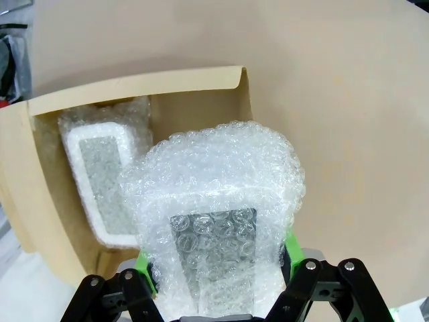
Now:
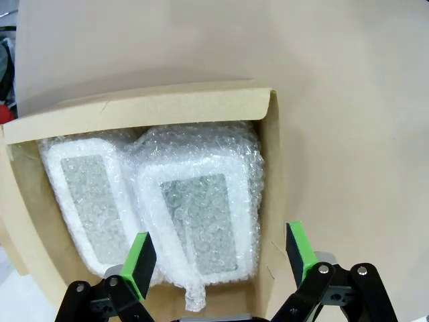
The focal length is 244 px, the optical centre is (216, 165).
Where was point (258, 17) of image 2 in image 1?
[241, 16]
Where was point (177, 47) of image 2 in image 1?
[175, 42]
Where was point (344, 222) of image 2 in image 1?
[323, 194]
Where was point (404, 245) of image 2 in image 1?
[385, 221]
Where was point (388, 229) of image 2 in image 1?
[367, 204]
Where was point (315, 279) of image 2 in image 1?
on the gripper
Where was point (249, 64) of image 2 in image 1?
[234, 55]
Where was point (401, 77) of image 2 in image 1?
[369, 64]
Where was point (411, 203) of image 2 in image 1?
[388, 180]
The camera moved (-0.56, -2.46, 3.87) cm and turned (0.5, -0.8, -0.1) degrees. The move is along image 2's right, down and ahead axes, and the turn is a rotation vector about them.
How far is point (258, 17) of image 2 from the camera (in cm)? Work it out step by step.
Same point in image 1: (241, 16)
Lens distortion: too large to triangulate
Depth ≈ 16.8 cm
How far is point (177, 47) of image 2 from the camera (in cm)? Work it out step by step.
Same point in image 1: (175, 42)
Lens distortion: too large to triangulate
Depth ≈ 18.1 cm
